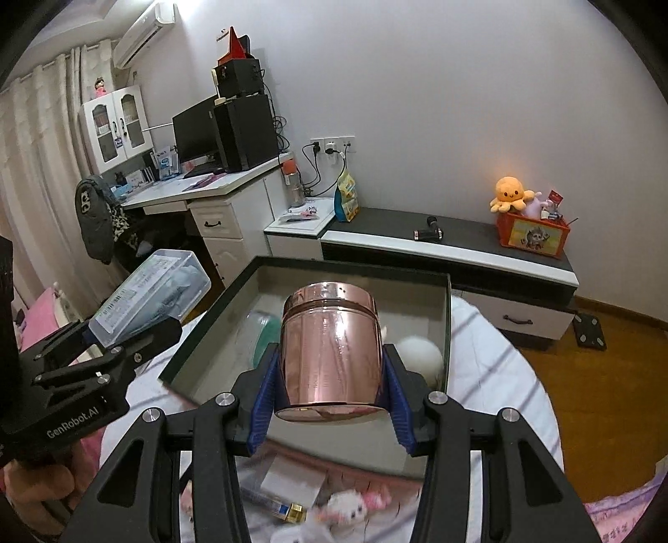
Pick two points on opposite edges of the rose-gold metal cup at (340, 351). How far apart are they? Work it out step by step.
Actual size ≈ 3.9 cm
Endpoints: (281, 351), (380, 351)
Size in pixels = 380 - 281 = 99 px
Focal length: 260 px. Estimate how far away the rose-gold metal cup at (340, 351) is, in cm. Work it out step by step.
Distance from the camera = focal length * actual size / size in pixels = 260 * 3.9 / 99 = 10.2 cm
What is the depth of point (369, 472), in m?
0.148
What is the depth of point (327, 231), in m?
1.154
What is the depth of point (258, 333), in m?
0.260
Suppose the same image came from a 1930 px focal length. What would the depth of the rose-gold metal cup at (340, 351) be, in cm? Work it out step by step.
Distance from the camera = focal length * actual size / size in pixels = 1930 * 3.9 / 99 = 76.0 cm
